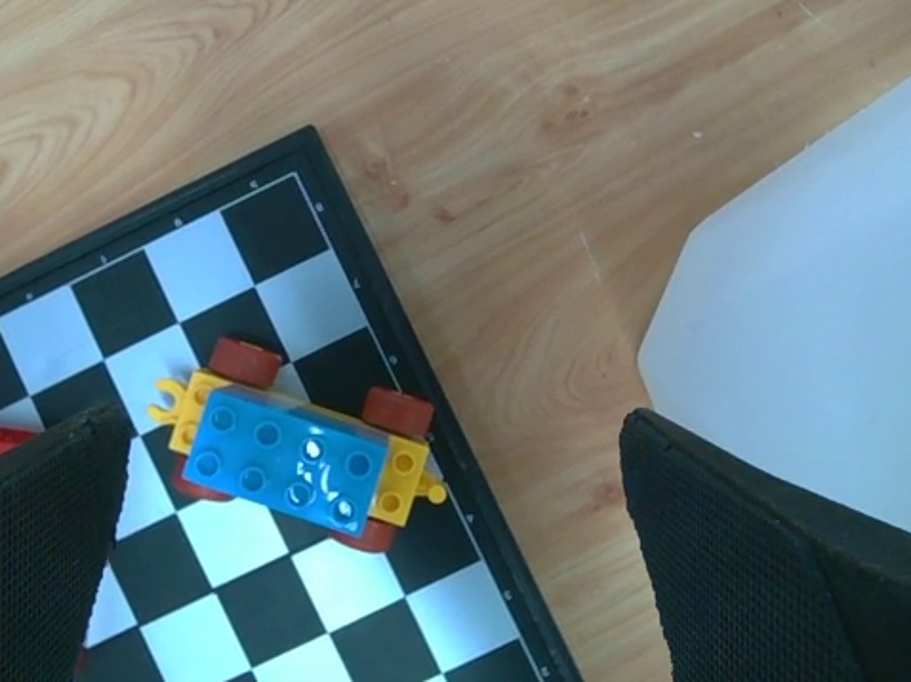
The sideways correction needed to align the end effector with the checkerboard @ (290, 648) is 3.5 cm left.
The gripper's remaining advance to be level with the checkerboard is 3.1 cm.
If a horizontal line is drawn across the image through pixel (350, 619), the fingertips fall above it.
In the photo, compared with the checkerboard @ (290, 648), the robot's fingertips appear higher.
